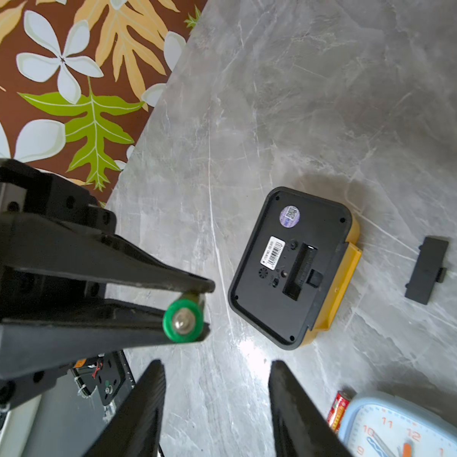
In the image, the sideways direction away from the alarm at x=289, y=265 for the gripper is left.
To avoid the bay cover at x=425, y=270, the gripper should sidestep left.
